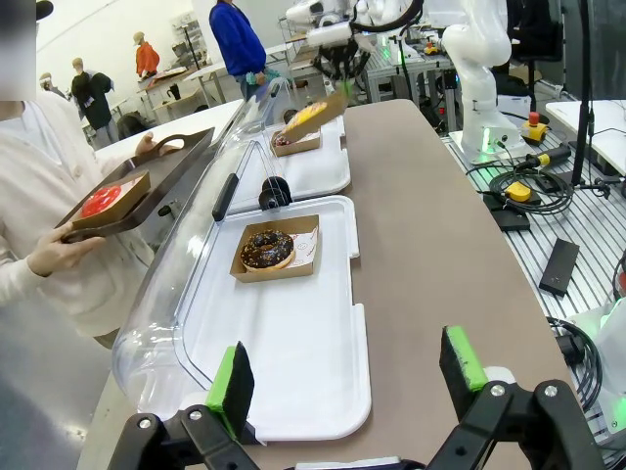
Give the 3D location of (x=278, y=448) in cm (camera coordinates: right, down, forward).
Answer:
(-3.8, 23.4, 35.1)

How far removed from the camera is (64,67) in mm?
3608

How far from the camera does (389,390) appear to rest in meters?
0.382

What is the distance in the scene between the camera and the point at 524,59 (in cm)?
229.0

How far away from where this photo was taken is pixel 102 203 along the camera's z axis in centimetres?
50.7

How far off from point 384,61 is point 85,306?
97.61 inches

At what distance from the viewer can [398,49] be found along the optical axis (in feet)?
7.426

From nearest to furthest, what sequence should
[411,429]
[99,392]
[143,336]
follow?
[143,336]
[411,429]
[99,392]

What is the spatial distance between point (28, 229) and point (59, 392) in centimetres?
165.0

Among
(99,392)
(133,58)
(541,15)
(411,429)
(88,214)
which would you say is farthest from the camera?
(133,58)

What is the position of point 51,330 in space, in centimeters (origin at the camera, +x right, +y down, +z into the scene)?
(-187.7, 64.7, 200.2)

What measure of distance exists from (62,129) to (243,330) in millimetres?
560

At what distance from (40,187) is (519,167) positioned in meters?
1.144

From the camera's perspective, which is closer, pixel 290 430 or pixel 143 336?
pixel 143 336

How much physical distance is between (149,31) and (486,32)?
4.463 meters

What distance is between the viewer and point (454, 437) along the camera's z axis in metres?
0.072

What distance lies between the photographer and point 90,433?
50.98 inches

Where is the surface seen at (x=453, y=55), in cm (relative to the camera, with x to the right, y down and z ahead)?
(41.9, -55.0, 90.0)

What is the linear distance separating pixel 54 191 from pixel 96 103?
4.018 meters

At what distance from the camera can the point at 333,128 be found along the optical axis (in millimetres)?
985

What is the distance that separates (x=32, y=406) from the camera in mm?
1473

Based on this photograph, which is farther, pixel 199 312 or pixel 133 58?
pixel 133 58

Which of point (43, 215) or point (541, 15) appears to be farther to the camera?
point (541, 15)
